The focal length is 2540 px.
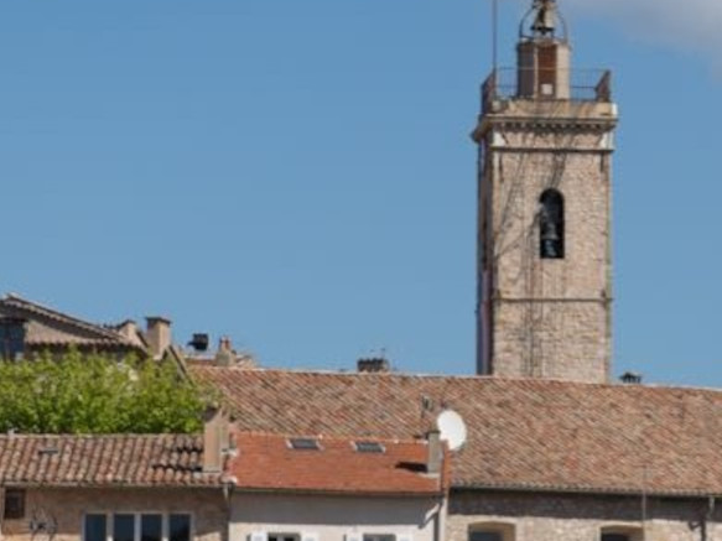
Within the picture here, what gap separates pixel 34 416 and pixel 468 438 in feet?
48.8

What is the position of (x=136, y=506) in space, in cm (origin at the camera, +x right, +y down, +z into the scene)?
(-490, 519, 5676)

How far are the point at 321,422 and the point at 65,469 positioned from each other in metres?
10.9

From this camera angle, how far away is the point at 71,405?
243 feet

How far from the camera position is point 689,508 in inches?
2492

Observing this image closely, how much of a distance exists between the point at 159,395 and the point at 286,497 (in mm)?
18286

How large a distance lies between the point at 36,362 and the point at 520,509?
1995 centimetres

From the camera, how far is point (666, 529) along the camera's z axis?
6303cm

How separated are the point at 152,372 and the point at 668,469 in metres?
18.0

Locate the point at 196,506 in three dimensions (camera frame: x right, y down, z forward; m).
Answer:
(-3.58, 5.17, 56.43)

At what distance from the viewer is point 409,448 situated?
59.3 m

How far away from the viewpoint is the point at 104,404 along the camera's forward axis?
243 ft

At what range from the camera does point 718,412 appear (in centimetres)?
6803

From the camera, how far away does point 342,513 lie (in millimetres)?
56467

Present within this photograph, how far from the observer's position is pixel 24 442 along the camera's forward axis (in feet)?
190

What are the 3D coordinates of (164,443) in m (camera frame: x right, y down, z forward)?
(-4.36, 3.85, 57.41)

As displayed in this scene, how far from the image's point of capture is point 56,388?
74817 mm
